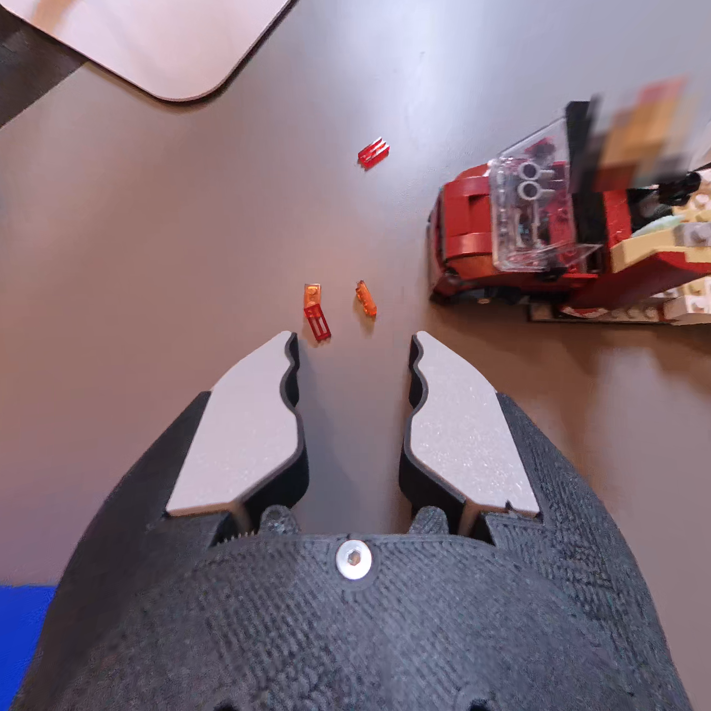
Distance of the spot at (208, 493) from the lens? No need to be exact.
6 centimeters
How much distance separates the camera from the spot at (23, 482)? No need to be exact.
14 centimeters
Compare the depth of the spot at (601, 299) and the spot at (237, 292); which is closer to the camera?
The spot at (601, 299)
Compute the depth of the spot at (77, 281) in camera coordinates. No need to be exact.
16 centimeters
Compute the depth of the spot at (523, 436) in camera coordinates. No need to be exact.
8 centimeters
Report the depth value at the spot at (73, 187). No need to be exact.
16 centimeters
